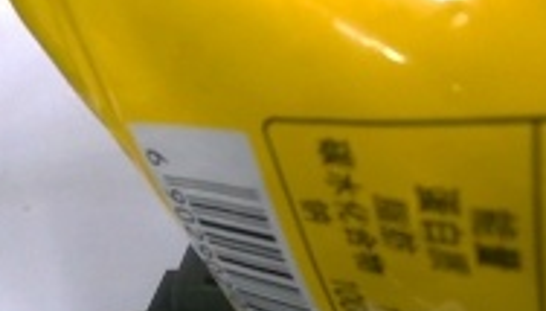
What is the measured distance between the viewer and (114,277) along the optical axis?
0.645ft

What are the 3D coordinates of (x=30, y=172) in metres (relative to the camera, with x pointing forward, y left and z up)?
(0.236, 0.088, -0.007)

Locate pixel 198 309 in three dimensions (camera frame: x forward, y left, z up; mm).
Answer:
(83, 10, -20)

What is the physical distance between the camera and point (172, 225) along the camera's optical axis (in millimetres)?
205

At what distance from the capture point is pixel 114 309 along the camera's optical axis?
0.619 feet

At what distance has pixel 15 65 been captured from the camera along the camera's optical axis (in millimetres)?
282

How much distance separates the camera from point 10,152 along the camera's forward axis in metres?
0.24

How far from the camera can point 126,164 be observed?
0.23m

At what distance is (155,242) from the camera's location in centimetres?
20.2

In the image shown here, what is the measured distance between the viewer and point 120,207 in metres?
0.21

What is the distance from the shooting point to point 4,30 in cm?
30.1

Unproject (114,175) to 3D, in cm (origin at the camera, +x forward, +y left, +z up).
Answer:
(22.6, 5.5, -0.8)
